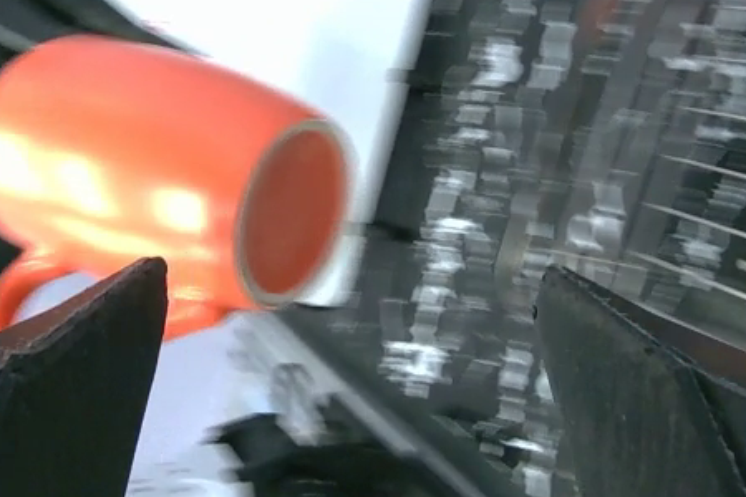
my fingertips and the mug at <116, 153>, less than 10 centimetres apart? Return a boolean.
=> true
